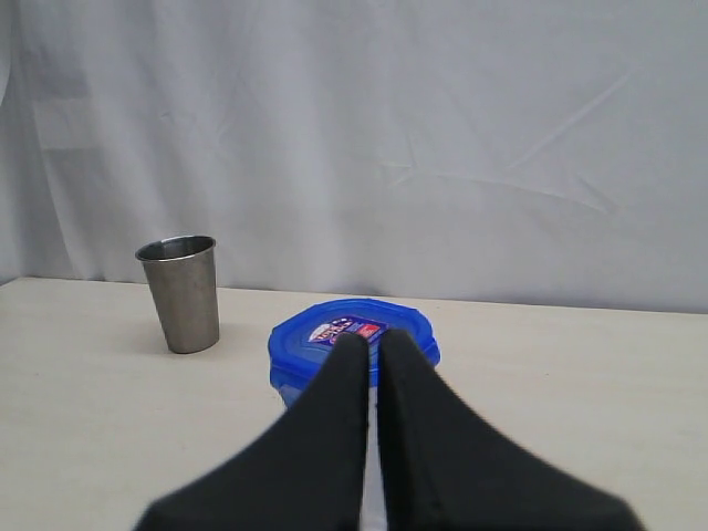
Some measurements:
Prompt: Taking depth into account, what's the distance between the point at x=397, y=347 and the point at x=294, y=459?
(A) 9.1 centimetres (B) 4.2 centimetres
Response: B

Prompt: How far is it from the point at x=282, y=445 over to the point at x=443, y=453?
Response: 2.1 centimetres.

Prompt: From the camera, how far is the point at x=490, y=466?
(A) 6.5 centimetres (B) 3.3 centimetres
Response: A

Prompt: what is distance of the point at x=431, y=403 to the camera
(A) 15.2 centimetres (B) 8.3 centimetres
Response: B

